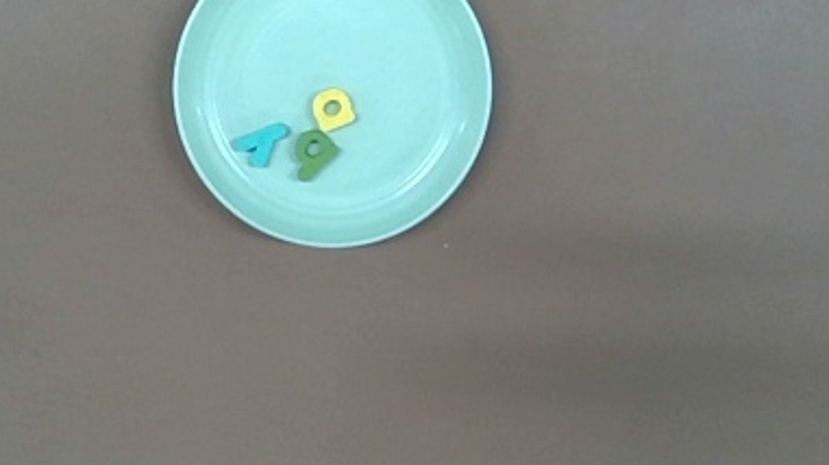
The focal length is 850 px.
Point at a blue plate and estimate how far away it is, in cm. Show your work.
Position in the image: (323, 9)
Endpoints: (175, 88), (490, 88)
Size in pixels = 490 - 175 = 315 px
Real size ≈ 19.7 cm
Depth = focal length · real size / size in pixels = 850 · 19.7 / 315 = 53.2 cm
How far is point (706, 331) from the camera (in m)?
0.589
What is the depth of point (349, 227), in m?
0.555
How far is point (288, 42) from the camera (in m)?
0.536
